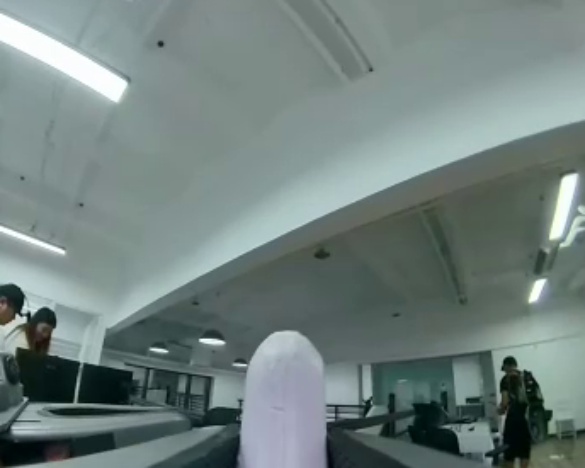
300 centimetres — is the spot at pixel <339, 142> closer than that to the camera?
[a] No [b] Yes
[b]
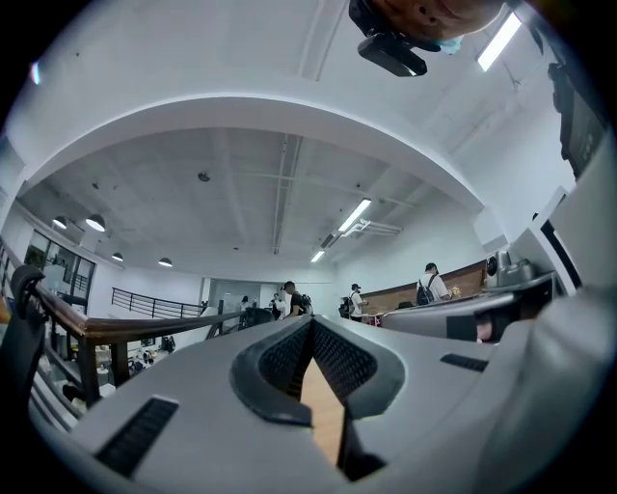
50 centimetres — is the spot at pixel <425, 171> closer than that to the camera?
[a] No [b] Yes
[a]
